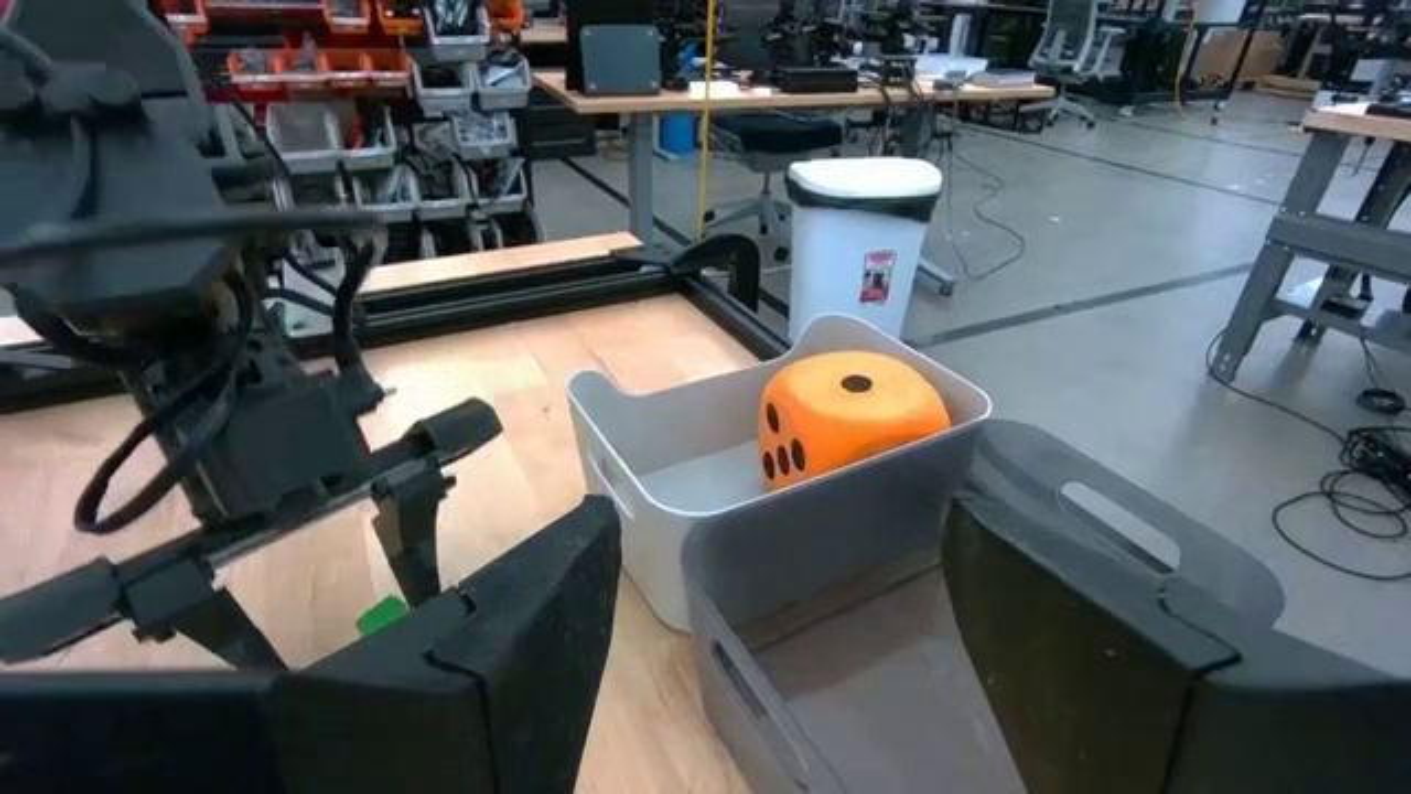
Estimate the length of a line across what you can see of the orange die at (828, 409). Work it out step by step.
True span ≈ 9.1 cm
Endpoints: (760, 434), (922, 377)
Span in pixels = sqrt((922 - 760)^2 + (434 - 377)^2) = 172 px
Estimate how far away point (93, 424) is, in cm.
47.2
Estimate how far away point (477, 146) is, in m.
1.994
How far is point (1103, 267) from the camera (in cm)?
312.1
